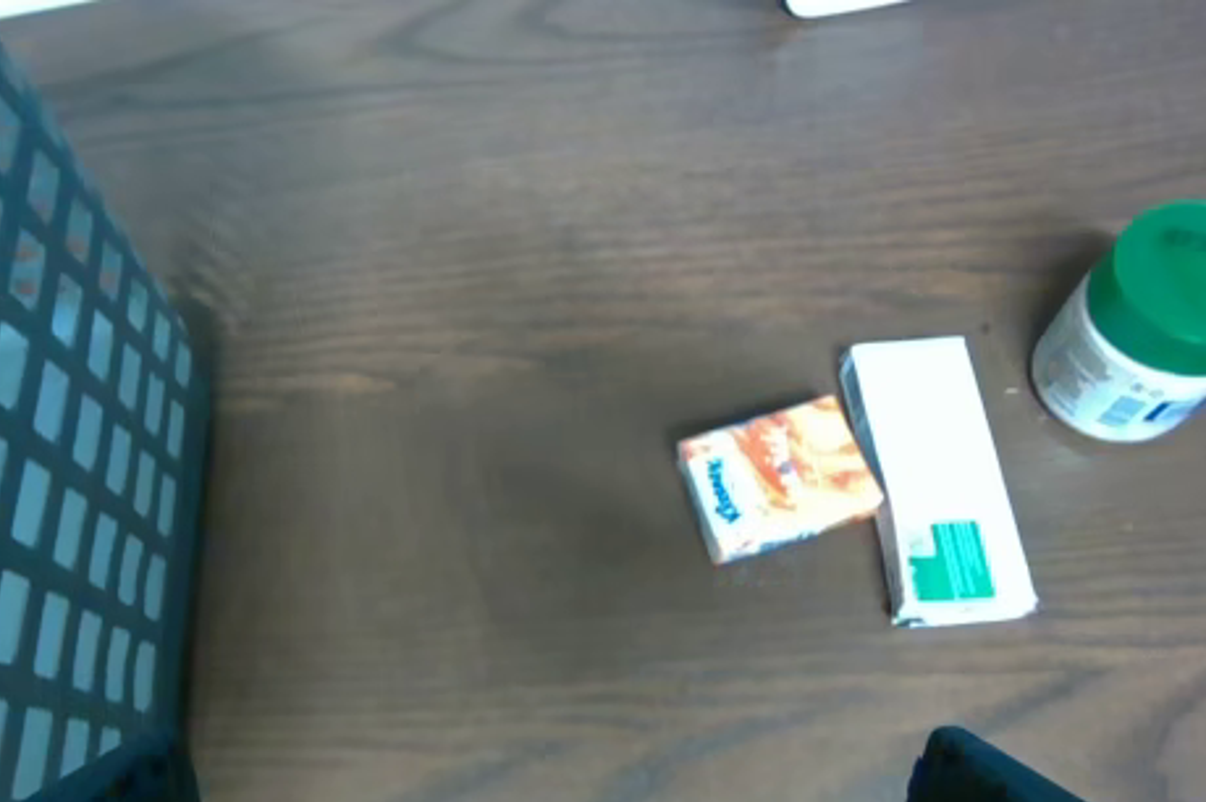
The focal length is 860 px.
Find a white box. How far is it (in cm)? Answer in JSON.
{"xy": [955, 564], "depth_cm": 34.2}
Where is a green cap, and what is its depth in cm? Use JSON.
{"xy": [1202, 286], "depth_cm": 31.1}
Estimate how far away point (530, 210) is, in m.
0.468
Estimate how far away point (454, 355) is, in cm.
43.7
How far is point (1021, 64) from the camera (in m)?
0.465
